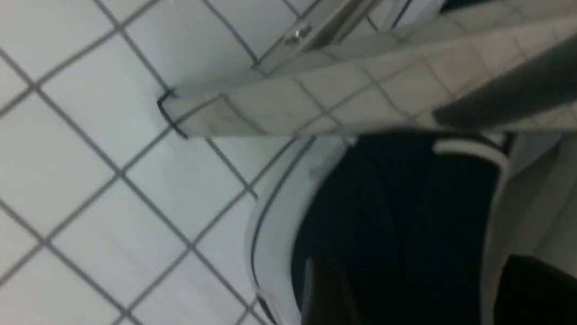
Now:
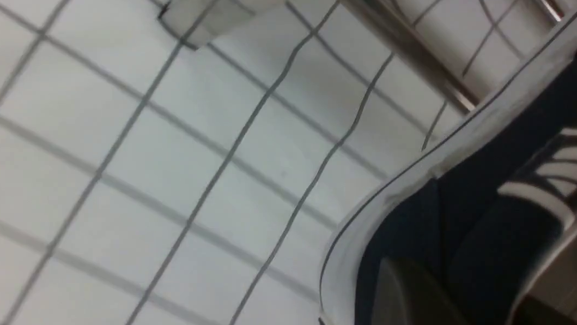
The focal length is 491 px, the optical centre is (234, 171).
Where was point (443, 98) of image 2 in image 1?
hidden
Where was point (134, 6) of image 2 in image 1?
[137, 79]
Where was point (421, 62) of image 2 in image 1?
hidden
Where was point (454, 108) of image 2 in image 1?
hidden
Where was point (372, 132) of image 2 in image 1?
hidden
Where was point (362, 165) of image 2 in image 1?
hidden
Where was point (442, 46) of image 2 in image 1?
hidden
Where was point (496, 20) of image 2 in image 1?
hidden
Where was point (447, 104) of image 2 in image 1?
hidden
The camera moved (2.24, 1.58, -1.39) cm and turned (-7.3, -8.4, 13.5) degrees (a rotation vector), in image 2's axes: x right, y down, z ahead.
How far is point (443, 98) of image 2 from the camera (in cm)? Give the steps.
Same point in image 1: hidden, so can't triangulate
Depth by eye ≈ 29.3 cm
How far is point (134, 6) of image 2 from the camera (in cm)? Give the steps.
Same point in image 1: (137, 79)
Lens distortion: small
With the camera's turn undone = (137, 79) rotated by (7.3, 8.4, -13.5) degrees = (182, 33)
Shift in x = 182 - 134 = 48 px
Pixels from centre = 182 - 234 = -52 px
Depth = (focal length · move right - pixels from centre · move ahead) / shift = (491 · 2.24 - (-52) · (-1.39)) / 48 = (1099.84 - 72.28) / 48 = 1027.56 / 48 = 21.4 cm
